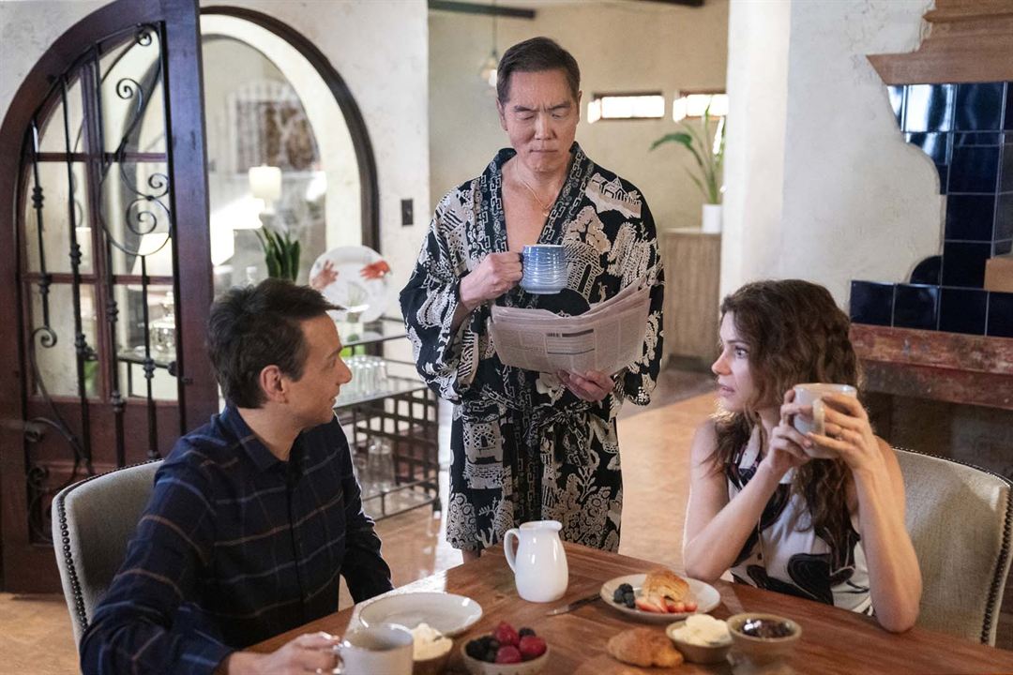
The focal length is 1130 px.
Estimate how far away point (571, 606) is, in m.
1.572
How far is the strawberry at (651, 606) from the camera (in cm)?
152.1
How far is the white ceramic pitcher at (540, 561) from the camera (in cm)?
158.1
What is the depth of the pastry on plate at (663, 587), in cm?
155.0
